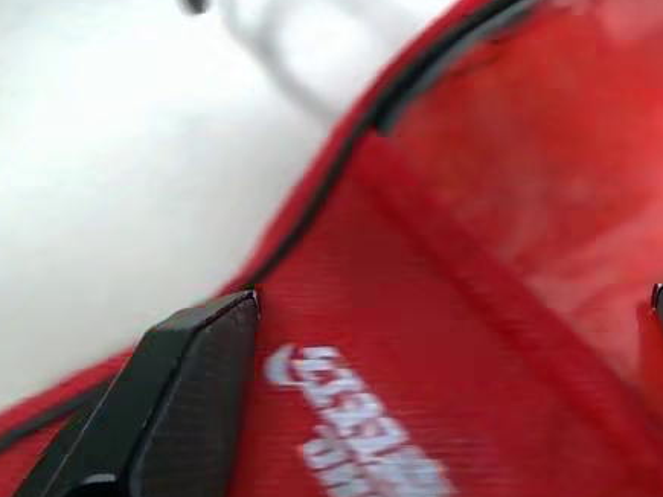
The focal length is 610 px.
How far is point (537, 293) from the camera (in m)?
0.101
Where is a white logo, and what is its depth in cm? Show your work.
Location: (355, 452)
Edge pixels: (307, 465), (388, 413)
Apparent size = √((388 − 307)² + (465 − 413)²) = 96 px
Real size ≈ 1.5 cm
Depth = focal length × real size ÷ apparent size = 610 × 1.5 ÷ 96 = 9.5 cm
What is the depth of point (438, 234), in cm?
10.2
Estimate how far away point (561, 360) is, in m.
0.098
